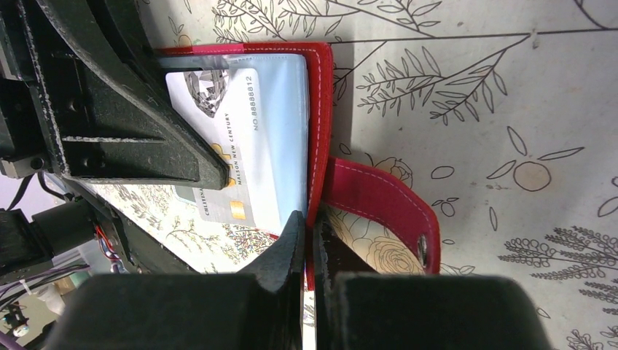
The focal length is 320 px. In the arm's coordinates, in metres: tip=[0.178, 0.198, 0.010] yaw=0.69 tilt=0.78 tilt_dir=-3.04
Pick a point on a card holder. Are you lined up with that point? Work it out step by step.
Card holder: at (364, 191)
Where the gripper would land if it went straight down: (319, 210)
Offset right in the picture ≈ 0.027 m
Offset up in the picture ≈ 0.023 m
Picture right, in the arm's axes = (cos(yaw), sin(yaw)) = (cos(0.69), sin(0.69)) = (0.771, 0.637)
Picture up, in the arm's axes = (-sin(yaw), cos(yaw)) = (-0.637, 0.771)
Move = offset right × picture right + offset up × picture up = 0.027 × (0.771, 0.637) + 0.023 × (-0.637, 0.771) = (0.006, 0.035) m
New position = tip + move = (0.178, 0.198) + (0.006, 0.035) = (0.184, 0.233) m
Distance to move = √(0.006² + 0.035²) = 0.036 m
Lined up (within 0.02 m)? 0.036 ≥ 0.02, so no
